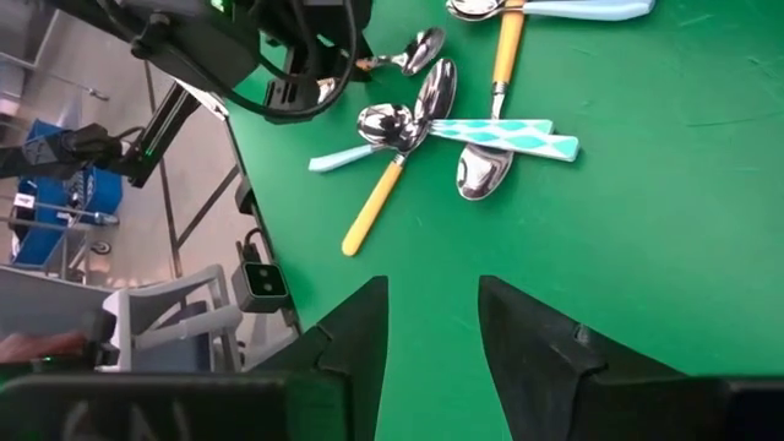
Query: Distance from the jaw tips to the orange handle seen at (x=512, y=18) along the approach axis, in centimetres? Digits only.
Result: 24.7
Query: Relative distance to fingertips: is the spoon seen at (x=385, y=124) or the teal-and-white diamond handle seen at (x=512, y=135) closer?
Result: teal-and-white diamond handle
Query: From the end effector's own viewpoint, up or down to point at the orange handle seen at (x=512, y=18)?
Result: up
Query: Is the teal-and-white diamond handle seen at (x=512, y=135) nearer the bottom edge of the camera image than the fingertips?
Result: no
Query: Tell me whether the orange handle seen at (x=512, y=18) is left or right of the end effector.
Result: right
